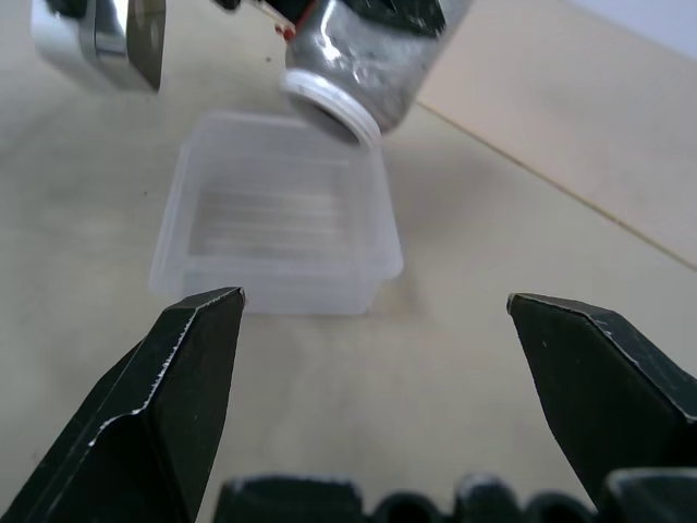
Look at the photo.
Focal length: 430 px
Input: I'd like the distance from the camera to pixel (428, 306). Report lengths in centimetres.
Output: Maybe 22.6 cm.
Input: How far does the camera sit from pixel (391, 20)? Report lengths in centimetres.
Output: The depth is 15.4 cm.
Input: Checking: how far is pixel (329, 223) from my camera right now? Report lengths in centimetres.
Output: It's about 25.3 cm away.
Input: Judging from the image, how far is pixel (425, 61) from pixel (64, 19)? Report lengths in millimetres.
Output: Roughly 120 mm in a straight line.
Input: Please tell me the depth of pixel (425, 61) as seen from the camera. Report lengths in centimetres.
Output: It's roughly 16.4 cm from the lens.
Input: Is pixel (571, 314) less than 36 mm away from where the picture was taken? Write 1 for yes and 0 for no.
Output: 0
